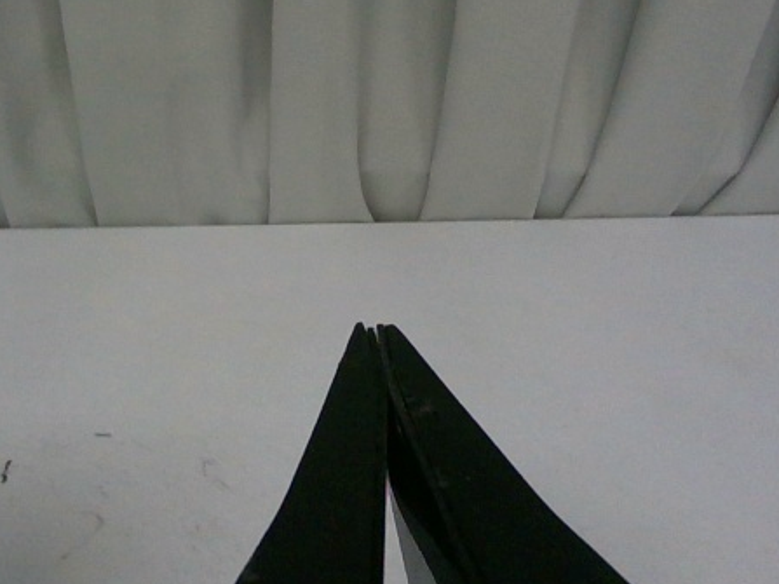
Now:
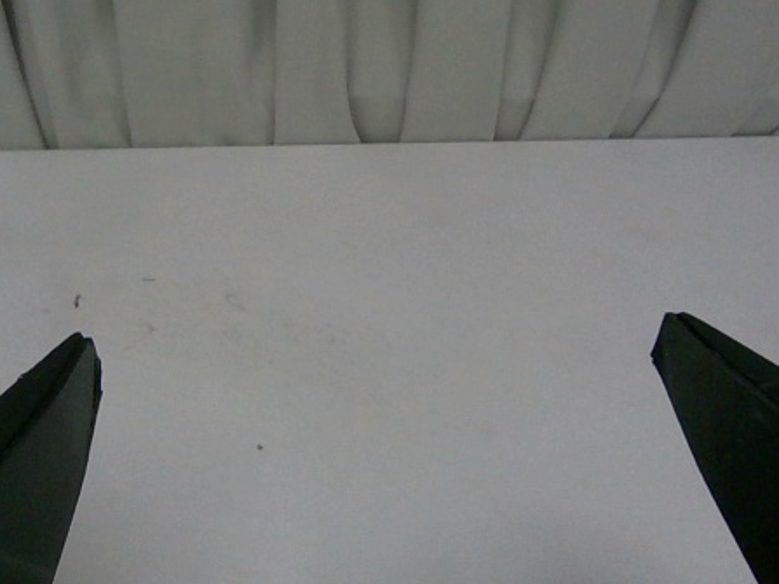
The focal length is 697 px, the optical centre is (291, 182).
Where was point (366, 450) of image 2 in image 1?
hidden
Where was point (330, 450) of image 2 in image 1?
hidden
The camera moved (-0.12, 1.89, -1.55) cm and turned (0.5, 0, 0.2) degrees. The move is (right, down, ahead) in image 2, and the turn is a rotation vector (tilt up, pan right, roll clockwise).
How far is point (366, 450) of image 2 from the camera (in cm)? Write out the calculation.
In image 1: hidden, so can't triangulate
Estimated depth ≈ 37.8 cm
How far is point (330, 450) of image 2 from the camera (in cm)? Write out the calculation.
In image 1: hidden, so can't triangulate
Estimated depth ≈ 37.8 cm
